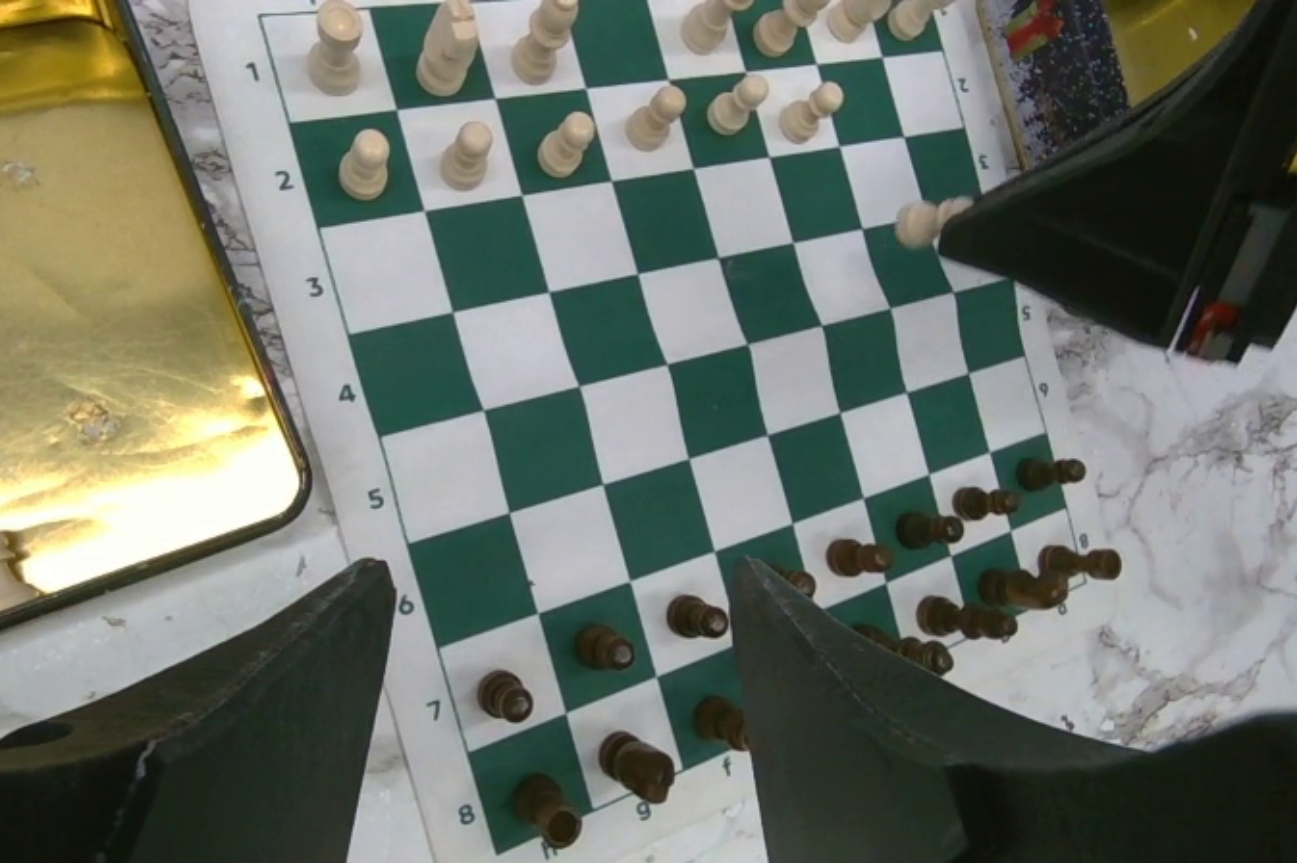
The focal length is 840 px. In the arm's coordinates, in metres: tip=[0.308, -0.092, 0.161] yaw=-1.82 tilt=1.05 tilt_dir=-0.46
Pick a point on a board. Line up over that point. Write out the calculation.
Board: at (650, 380)
Going straight down, the gripper lands at: (427, 584)
Gap right in the picture ≈ 0.082 m
Gap up in the picture ≈ 0.077 m
Picture right, in the arm's axes = (cos(yaw), sin(yaw)) = (cos(-1.82), sin(-1.82)) = (-0.247, -0.969)
Picture up, in the arm's axes = (-sin(yaw), cos(yaw)) = (0.969, -0.247)
Move = gap right × picture right + gap up × picture up = 0.082 × (-0.247, -0.969) + 0.077 × (0.969, -0.247) = (0.054, -0.098) m
Target = tip + move = (0.308, -0.092) + (0.054, -0.098) = (0.362, -0.190) m
Length of the move = √(0.054² + (-0.098)²) = 0.112 m
Lined up before the move (within 0.02 m)? 0.112 ≥ 0.02, so no
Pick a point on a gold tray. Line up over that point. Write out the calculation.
Gold tray: at (27, 390)
Going straight down, the gripper lands at: (427, 584)
Gap right in the picture ≈ -0.120 m
Gap up in the picture ≈ 0.056 m
Picture right, in the arm's axes = (cos(yaw), sin(yaw)) = (cos(-1.82), sin(-1.82)) = (-0.247, -0.969)
Picture up, in the arm's axes = (-sin(yaw), cos(yaw)) = (0.969, -0.247)
Move = gap right × picture right + gap up × picture up = -0.120 × (-0.247, -0.969) + 0.056 × (0.969, -0.247) = (0.084, 0.102) m
Target = tip + move = (0.308, -0.092) + (0.084, 0.102) = (0.392, 0.010) m
Length of the move = √(0.084² + 0.102²) = 0.132 m
Lined up before the move (within 0.02 m)? 0.132 ≥ 0.02, so no
